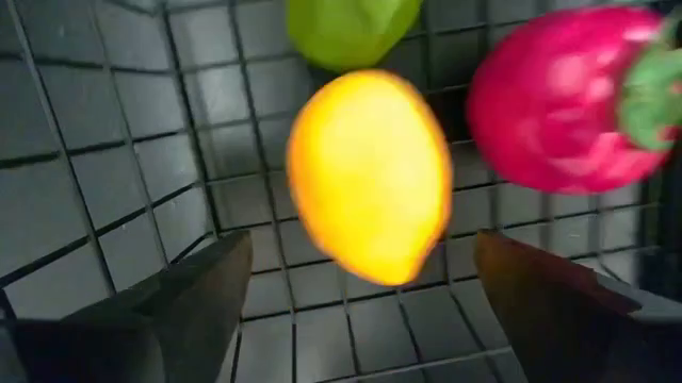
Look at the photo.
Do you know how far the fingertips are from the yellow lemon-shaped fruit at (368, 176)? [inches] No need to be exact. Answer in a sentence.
The straight-line distance between the gripper tips and the yellow lemon-shaped fruit at (368, 176) is 1 inch.
